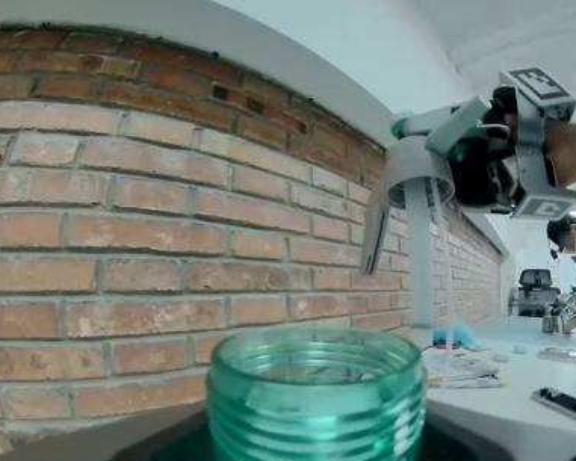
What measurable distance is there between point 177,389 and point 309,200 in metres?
0.43

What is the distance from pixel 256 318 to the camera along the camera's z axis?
0.38 metres

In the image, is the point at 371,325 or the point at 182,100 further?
the point at 371,325

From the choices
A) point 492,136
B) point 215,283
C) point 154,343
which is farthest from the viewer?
point 215,283

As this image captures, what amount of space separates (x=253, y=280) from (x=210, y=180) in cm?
18.6

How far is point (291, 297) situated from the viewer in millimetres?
427

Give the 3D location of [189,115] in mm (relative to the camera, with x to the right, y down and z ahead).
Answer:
(-173, -208, 395)

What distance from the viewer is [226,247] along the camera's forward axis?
38.1 cm

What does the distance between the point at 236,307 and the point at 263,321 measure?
0.190ft

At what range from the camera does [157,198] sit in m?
0.34

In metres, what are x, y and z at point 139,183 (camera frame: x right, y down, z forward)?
(-0.223, -0.079, 0.329)

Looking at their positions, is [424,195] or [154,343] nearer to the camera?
[424,195]

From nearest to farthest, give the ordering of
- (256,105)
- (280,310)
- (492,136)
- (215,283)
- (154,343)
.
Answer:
(492,136), (154,343), (215,283), (280,310), (256,105)

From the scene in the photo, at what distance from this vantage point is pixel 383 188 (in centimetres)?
21.6

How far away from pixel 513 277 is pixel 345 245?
2.85m

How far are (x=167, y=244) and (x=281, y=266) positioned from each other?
0.20 meters

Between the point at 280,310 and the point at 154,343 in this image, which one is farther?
the point at 280,310

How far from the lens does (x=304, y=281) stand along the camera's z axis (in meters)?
0.45

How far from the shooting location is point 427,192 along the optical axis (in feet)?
0.66

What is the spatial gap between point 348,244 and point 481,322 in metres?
1.48

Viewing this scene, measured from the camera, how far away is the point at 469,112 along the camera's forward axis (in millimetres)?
147

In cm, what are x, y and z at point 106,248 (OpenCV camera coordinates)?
(-25.4, 1.2, 28.3)

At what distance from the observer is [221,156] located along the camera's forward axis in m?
0.41
